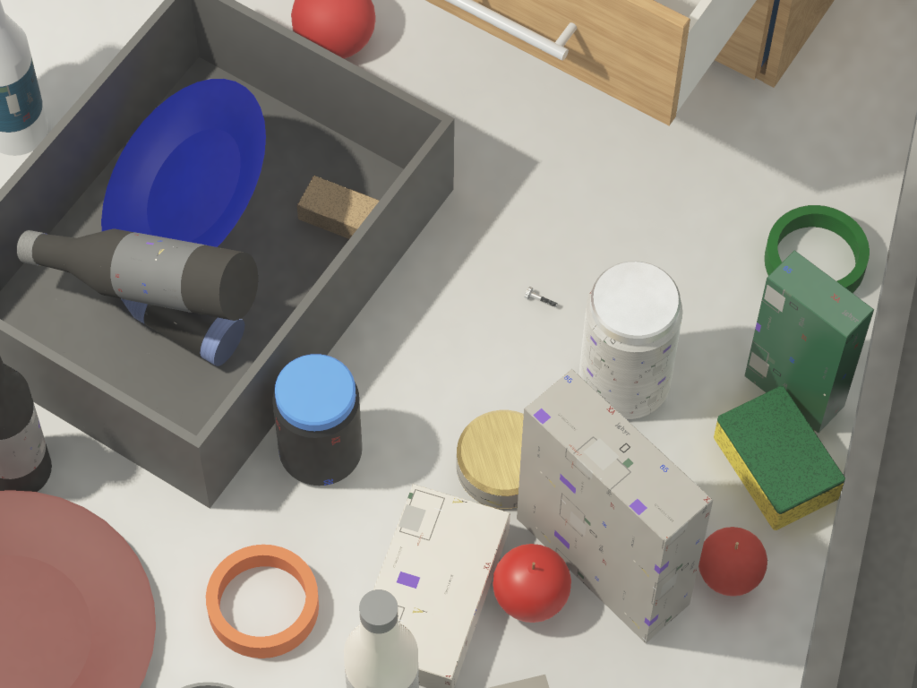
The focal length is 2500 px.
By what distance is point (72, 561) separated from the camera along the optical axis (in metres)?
2.19

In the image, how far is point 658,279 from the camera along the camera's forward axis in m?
2.16

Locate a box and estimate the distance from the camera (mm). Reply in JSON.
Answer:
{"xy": [334, 207], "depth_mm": 2341}

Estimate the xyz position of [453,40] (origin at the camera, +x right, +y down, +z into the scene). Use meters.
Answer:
(-0.005, -0.299, 2.470)

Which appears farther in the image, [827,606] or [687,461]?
[827,606]

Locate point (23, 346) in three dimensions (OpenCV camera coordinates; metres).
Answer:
(-0.377, 0.002, 2.170)

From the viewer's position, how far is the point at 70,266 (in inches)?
87.63

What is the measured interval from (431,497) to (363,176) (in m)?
0.36

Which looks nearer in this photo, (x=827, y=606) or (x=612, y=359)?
(x=612, y=359)

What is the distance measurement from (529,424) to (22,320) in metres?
0.54

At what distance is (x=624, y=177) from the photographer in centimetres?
239.4

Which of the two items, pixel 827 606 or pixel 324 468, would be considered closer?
pixel 324 468

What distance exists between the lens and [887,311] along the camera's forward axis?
10.133ft

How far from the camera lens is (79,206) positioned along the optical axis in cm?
237.0

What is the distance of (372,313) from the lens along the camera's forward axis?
7.610ft

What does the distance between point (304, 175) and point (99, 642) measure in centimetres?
50.7

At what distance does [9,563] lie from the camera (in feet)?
7.19

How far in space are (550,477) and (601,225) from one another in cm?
36.4
